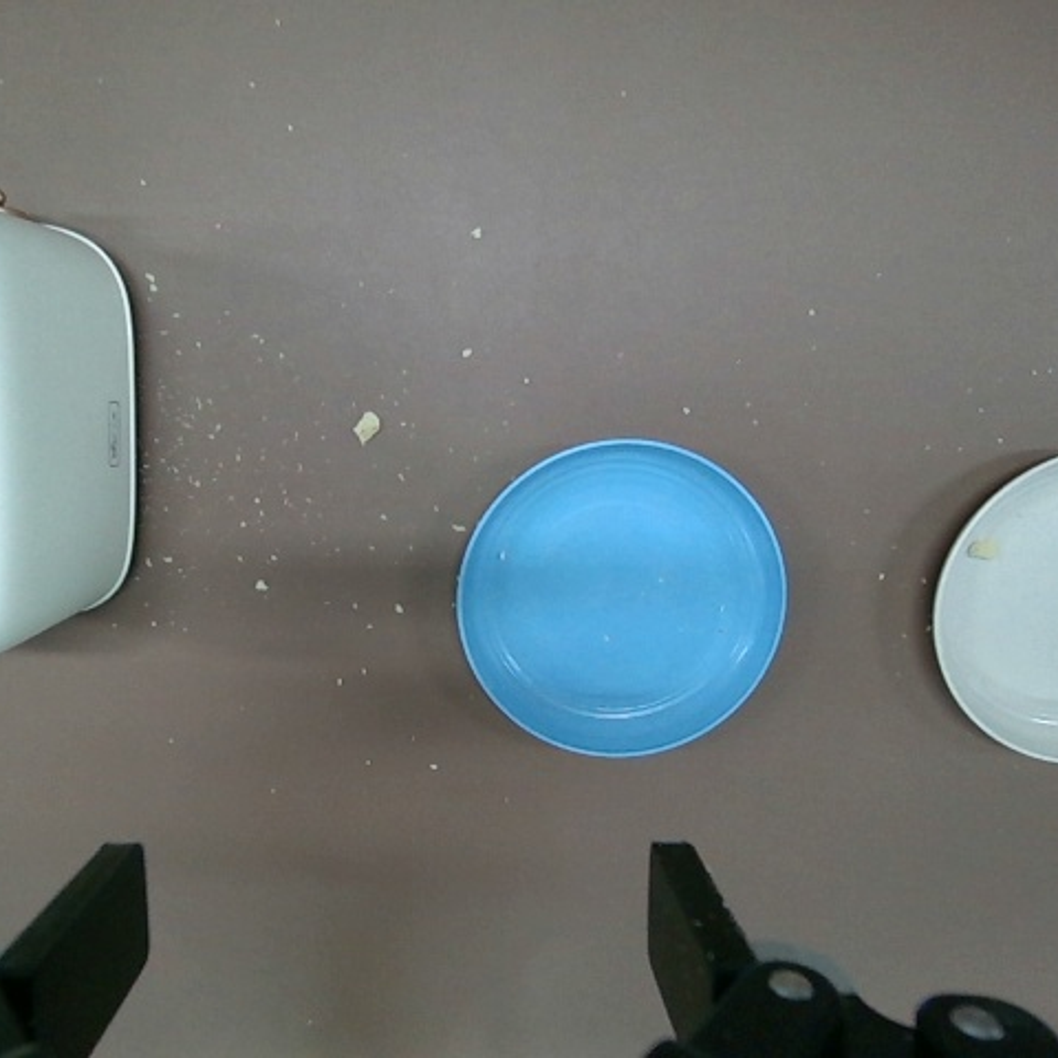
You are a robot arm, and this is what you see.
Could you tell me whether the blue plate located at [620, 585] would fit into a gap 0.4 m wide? yes
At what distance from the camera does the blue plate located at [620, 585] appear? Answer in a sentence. The camera is 0.533 m from the blue plate located at [620, 585].
